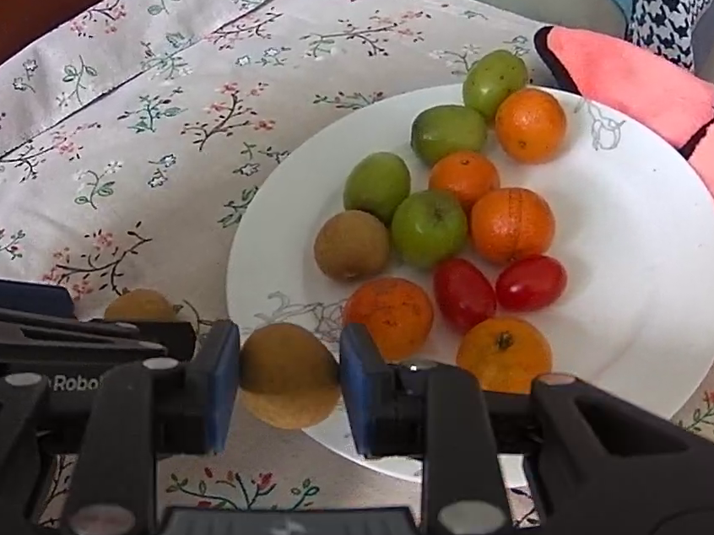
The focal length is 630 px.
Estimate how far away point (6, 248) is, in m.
0.307
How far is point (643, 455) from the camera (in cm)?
6.7
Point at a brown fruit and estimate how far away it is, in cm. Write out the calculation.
Location: (287, 369)
Edge pixels: (289, 323), (289, 428)
Span in the image = 428 - 323 = 105 px
Actual span ≈ 2.5 cm
Depth = focal length * actual span / span in the image = 630 * 2.5 / 105 = 15.0 cm
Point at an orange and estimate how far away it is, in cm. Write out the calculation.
Location: (390, 308)
Edge pixels: (360, 287), (424, 342)
Span in the image = sqrt((424 - 360)^2 + (342 - 287)^2) = 84 px
Actual span ≈ 2.9 cm
Depth = focal length * actual span / span in the image = 630 * 2.9 / 84 = 21.8 cm
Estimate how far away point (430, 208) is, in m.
0.228
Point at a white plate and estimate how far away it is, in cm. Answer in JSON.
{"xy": [639, 320], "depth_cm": 20.1}
